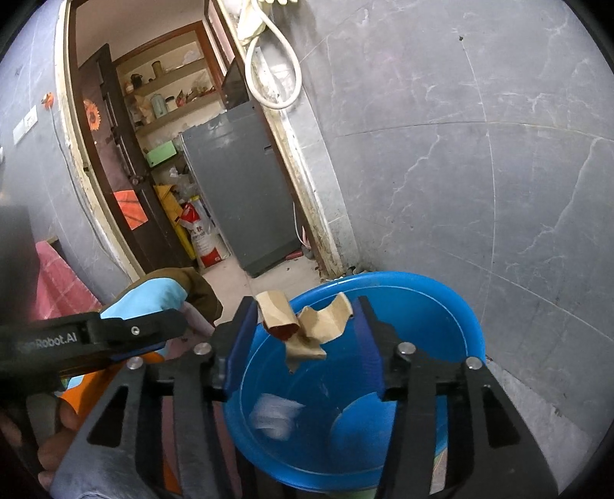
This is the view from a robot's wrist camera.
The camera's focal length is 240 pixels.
### Give the depth of the point at (207, 398) relative to the camera.
That's 59 mm.

### Find the distance between the point at (263, 254) and the camera.
It's 1241 mm away.

### Depth reading at the point at (371, 76)?
The camera is 408 mm from the point at (371, 76).

### How far away from the viewer does the point at (263, 349) sit?
Approximately 282 mm.

### Find the distance between the point at (263, 349) and the point at (371, 76).
It's about 565 mm.

### closer to camera: the point at (468, 341) or the point at (502, 245)?
Going with the point at (468, 341).

### How distant is the point at (152, 269) from the point at (502, 245)?
Close to 1107 mm.

### What's the camera's distance to the point at (152, 269)?
Roughly 808 mm.

